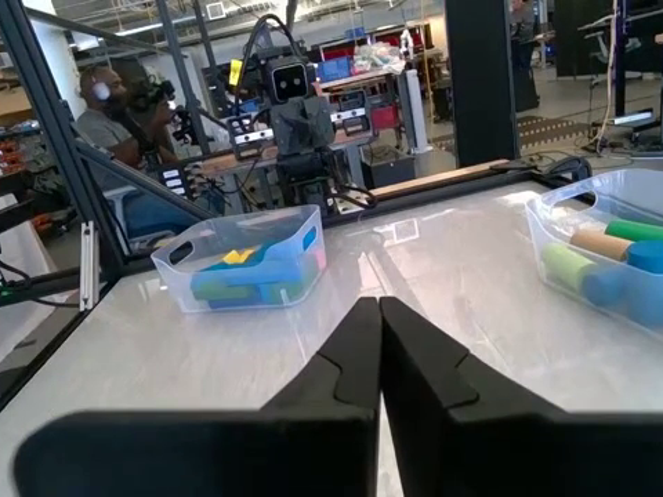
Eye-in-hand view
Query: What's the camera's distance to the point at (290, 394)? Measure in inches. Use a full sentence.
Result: From the viewpoint of this photo, the point at (290, 394) is 2.5 inches away.
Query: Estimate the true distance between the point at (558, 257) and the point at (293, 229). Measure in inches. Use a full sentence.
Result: Going straight from the point at (558, 257) to the point at (293, 229) covers 14.1 inches.
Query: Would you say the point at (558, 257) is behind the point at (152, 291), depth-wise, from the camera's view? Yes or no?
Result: No
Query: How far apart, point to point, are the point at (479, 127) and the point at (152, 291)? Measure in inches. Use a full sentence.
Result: The distance separating the point at (479, 127) and the point at (152, 291) is roughly 124.8 inches.
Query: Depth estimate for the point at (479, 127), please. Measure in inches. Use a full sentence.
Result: Looking through the camera, the point at (479, 127) is about 131.7 inches away.
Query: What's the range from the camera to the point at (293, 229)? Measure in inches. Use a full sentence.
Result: The camera is separated from the point at (293, 229) by 25.6 inches.
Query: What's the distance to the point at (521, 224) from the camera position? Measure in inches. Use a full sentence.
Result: The camera is separated from the point at (521, 224) by 23.2 inches.
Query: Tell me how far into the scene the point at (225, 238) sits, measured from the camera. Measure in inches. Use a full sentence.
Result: The camera sees the point at (225, 238) at a depth of 27.0 inches.
